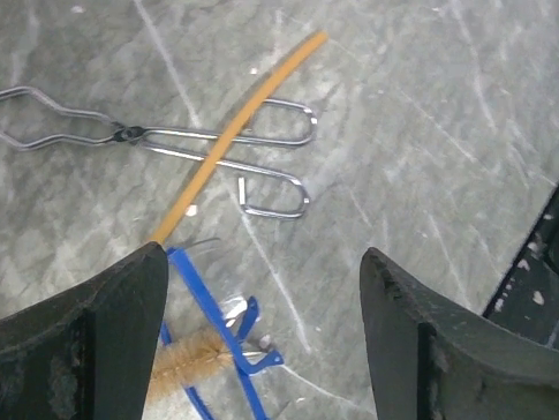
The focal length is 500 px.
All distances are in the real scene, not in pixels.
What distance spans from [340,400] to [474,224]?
16.7 centimetres

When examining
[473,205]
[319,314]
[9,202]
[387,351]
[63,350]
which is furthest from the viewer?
[473,205]

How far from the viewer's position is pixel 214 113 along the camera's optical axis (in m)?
0.31

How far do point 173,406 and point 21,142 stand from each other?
0.564ft

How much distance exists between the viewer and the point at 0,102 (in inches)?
10.36

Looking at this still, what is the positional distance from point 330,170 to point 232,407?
163 mm

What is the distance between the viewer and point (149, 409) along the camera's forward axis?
28.9 cm

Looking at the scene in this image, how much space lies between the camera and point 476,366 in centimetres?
6.3

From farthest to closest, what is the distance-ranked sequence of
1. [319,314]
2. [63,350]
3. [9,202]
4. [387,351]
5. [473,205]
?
[473,205] > [319,314] > [9,202] > [387,351] > [63,350]

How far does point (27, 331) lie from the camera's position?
82mm

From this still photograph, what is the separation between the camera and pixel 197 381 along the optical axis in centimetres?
28.0

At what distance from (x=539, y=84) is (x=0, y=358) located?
450 millimetres

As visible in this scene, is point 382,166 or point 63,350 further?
point 382,166

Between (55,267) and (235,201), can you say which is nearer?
(55,267)

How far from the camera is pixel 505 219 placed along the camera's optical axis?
0.39 meters

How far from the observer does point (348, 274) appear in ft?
1.12

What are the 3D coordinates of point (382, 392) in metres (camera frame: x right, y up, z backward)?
(0.024, -0.042, -0.116)

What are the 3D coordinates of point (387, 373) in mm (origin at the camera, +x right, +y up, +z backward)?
(24, -35, -109)

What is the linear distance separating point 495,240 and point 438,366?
34.8cm

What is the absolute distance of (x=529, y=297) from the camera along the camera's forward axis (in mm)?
401

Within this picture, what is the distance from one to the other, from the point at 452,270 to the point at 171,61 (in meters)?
0.25

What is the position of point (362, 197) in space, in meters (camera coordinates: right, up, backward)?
(0.058, 0.009, -0.345)

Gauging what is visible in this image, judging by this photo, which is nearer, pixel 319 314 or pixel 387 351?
pixel 387 351
